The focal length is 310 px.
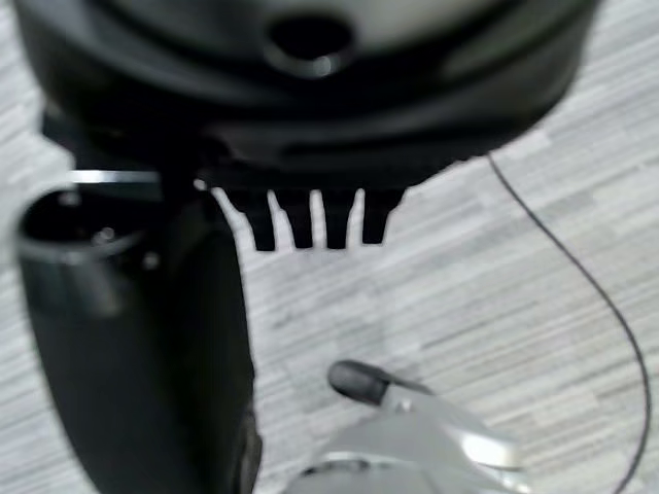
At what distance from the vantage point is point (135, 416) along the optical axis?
61 millimetres

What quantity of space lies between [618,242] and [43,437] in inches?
51.56

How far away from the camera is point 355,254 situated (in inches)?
26.62

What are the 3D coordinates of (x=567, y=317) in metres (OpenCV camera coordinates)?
(0.458, 0.114, 0.592)

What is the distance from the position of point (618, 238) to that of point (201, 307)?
79.3cm

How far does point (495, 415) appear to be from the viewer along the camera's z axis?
593 mm

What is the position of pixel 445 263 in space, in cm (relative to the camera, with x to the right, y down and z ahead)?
(24.3, 1.3, 64.2)

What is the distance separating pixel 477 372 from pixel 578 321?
0.211 meters

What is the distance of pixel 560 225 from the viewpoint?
618mm

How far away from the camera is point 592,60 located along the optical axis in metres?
0.649

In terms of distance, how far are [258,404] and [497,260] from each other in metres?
0.555

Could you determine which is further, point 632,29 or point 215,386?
point 632,29

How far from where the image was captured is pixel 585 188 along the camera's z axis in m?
0.620

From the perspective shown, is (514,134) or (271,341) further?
(271,341)

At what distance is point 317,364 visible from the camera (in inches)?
23.49

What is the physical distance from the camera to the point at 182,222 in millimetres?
65

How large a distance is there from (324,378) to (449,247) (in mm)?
364

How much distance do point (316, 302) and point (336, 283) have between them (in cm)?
6.8

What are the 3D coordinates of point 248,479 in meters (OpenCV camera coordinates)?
(-0.029, 0.080, 0.112)

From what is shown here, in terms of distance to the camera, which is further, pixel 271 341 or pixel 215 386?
pixel 271 341

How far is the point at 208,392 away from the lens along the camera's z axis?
6.9 cm
